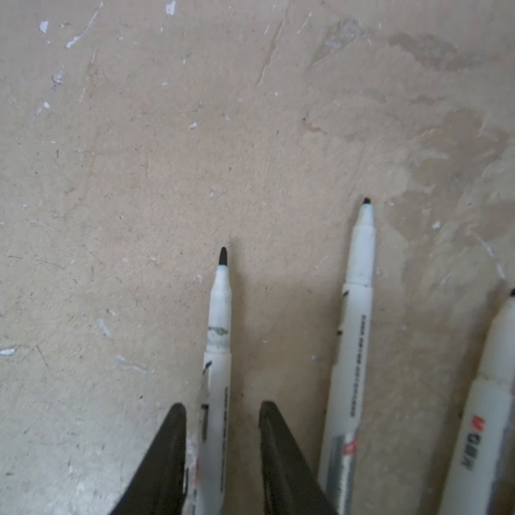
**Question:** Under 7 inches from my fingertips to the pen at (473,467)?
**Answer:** yep

